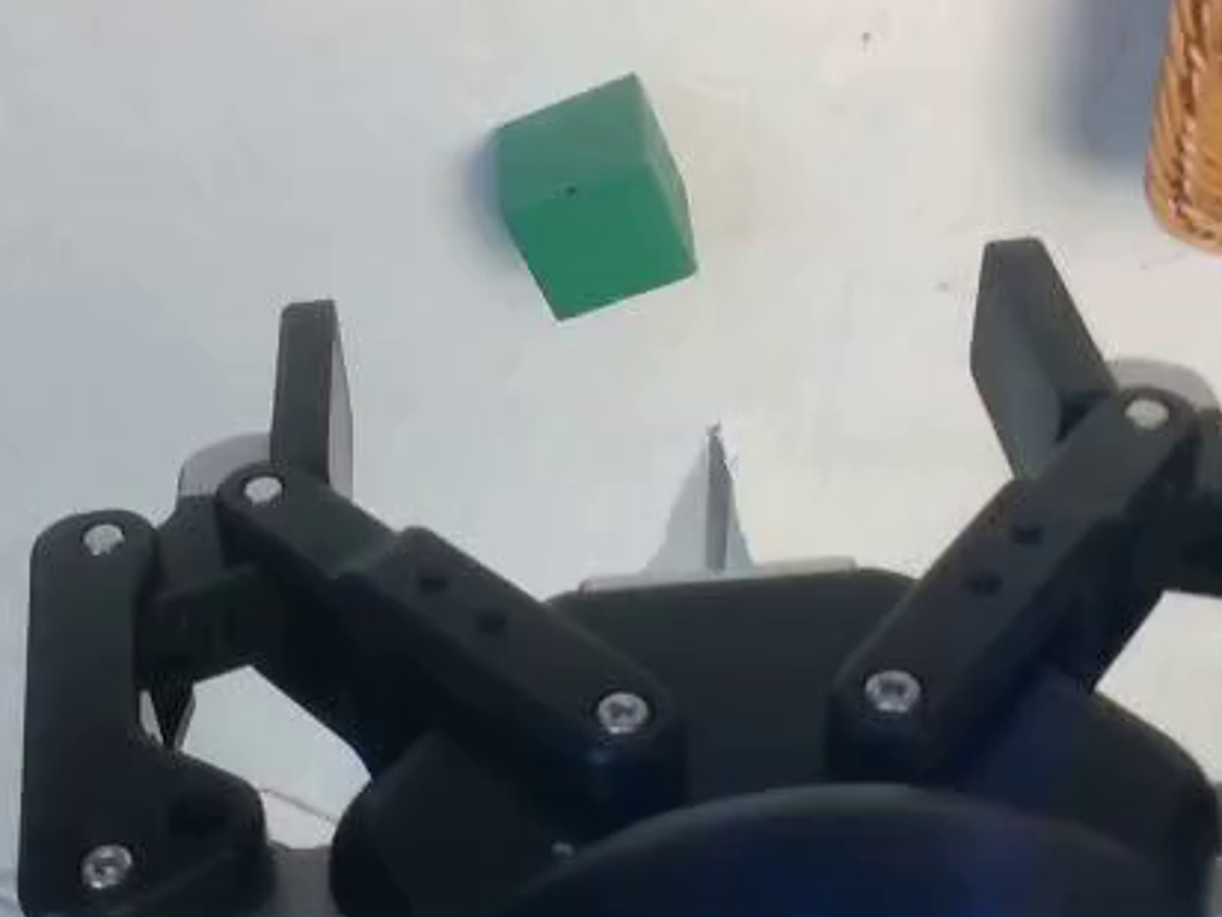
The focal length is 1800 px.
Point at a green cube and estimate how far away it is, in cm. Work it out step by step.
Position in the image: (597, 194)
Edge pixels: (555, 106), (630, 296)
Apparent size = sqrt((630 - 555)^2 + (296 - 106)^2) = 204 px
Real size ≈ 6.7 cm
Distance = focal length * real size / apparent size = 1800 * 6.7 / 204 = 59.1 cm
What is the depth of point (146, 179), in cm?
62.3
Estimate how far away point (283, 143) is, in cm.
61.1
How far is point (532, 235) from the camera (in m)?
0.576
